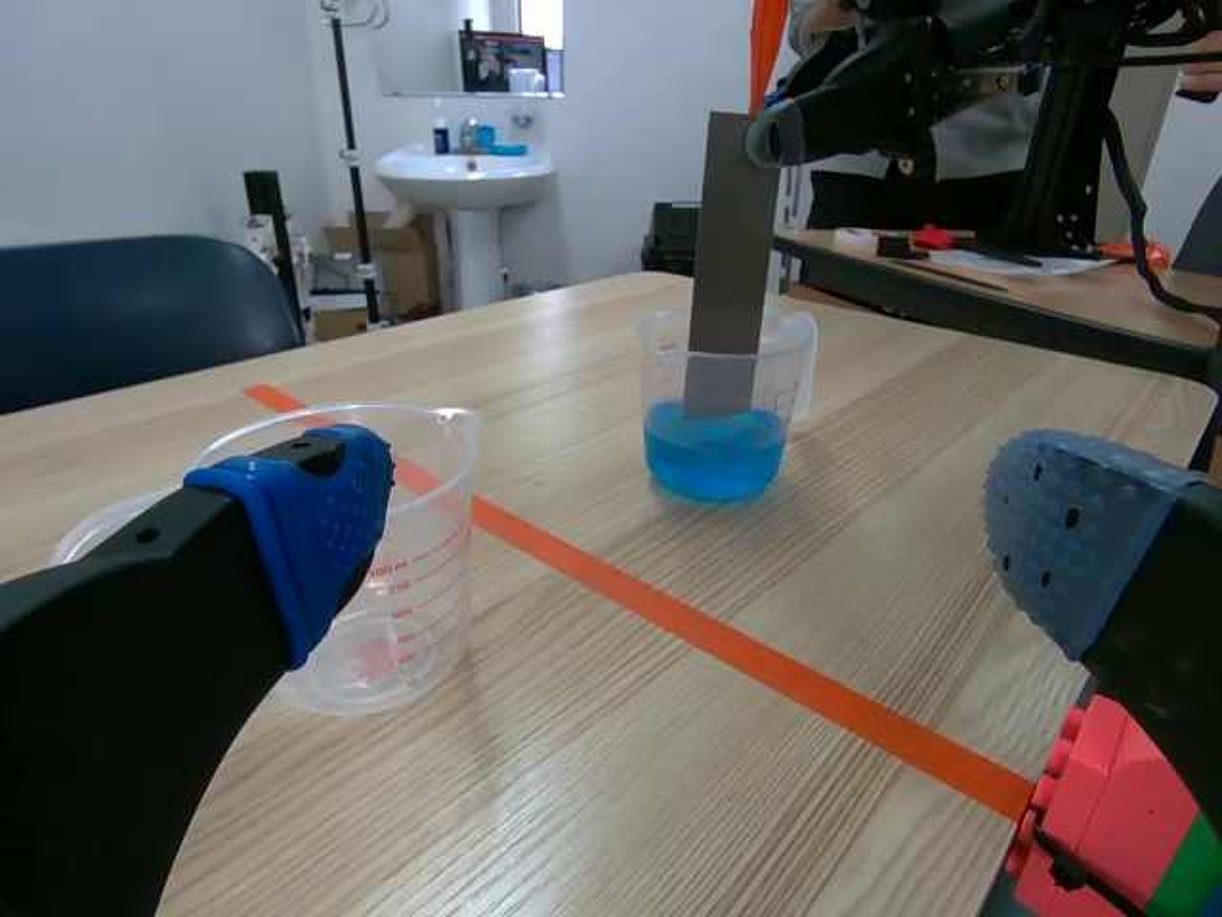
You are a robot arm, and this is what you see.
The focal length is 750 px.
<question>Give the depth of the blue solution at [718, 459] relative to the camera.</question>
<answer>38.7 centimetres</answer>
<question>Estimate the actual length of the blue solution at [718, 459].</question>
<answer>7.2 centimetres</answer>
